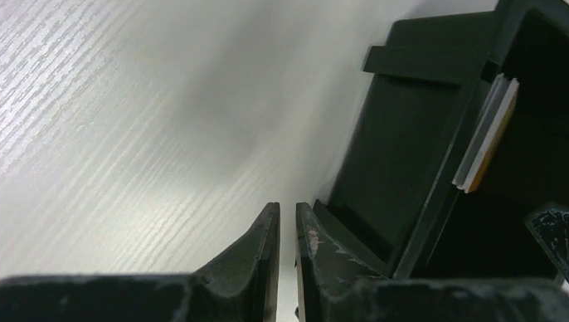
What's the depth of point x=318, y=71 in this frame, in centimetres?
The depth is 18.8 centimetres.
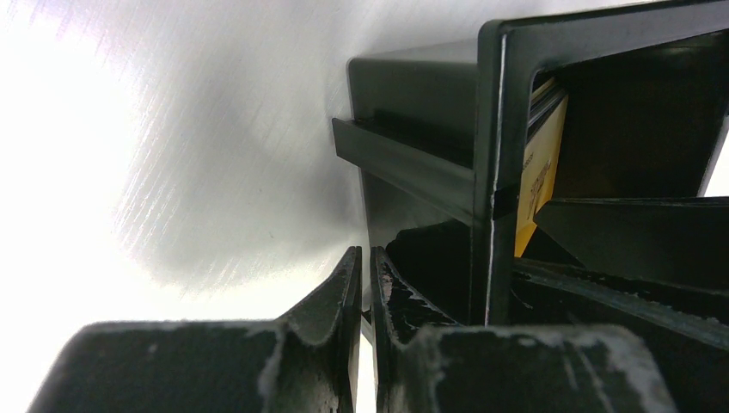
What's the depth of point x=346, y=385 in this frame, in centimetres?
The depth is 7.3 centimetres.
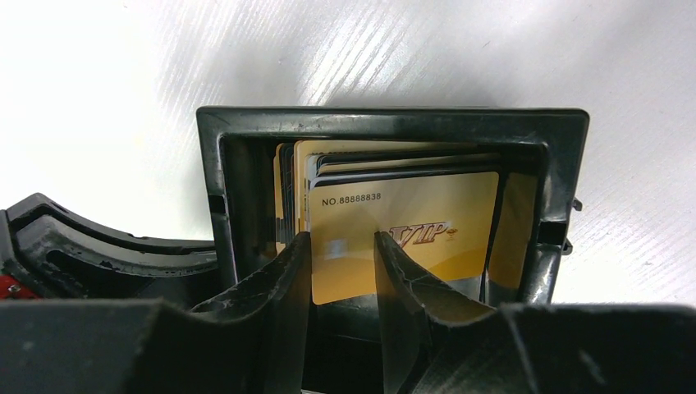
What's the depth of point x=90, y=130 in this frame, in centimetres?
The depth is 23.4 centimetres.
